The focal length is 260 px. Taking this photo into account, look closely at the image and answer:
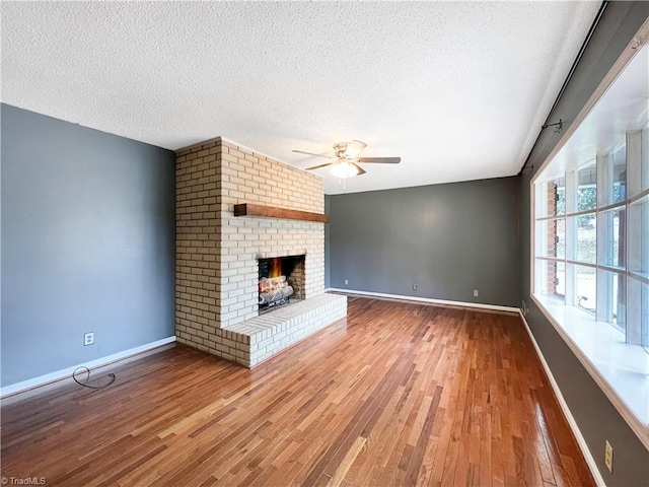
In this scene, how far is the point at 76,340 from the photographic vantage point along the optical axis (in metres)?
2.62

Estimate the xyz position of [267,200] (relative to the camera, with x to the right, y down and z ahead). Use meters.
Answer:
(-0.79, -0.59, 3.58)

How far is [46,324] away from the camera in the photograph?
2424 mm

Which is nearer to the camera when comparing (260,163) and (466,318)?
(260,163)

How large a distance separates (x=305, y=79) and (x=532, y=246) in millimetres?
3514

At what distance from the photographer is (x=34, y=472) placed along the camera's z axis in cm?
151

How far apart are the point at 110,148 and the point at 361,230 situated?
4.80m

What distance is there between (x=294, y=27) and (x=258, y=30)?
0.21 meters

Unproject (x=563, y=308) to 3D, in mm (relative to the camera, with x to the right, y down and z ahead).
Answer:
(2384, 653, 2596)

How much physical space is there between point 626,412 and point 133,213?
13.7 ft

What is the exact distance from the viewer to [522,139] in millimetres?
2959

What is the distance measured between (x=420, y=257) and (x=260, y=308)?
3.54 m

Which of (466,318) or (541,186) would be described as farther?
(466,318)

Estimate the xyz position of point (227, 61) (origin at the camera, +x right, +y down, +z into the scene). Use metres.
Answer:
(-0.62, -1.17, 1.67)

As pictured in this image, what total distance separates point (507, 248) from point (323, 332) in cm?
371

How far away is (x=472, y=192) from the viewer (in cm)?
506

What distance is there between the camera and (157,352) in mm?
3100

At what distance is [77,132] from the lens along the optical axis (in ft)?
8.57

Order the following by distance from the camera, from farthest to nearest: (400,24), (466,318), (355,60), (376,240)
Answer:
(376,240) → (466,318) → (355,60) → (400,24)

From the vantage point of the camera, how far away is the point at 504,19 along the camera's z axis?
4.40 feet

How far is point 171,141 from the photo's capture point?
3.08 metres

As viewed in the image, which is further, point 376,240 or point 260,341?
point 376,240

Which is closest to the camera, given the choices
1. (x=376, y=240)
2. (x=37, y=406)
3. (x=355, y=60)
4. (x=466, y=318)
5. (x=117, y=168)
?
(x=355, y=60)
